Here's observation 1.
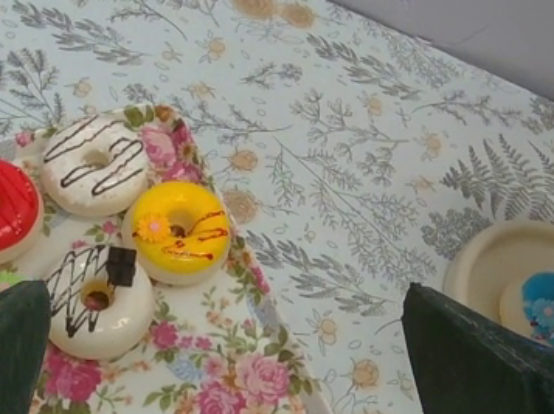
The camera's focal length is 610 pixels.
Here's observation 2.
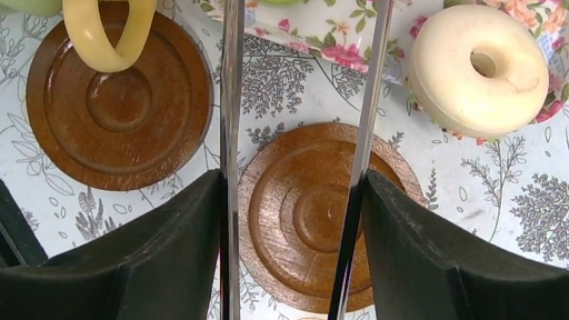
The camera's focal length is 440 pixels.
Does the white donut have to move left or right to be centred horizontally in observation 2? left
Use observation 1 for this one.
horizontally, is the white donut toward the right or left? left
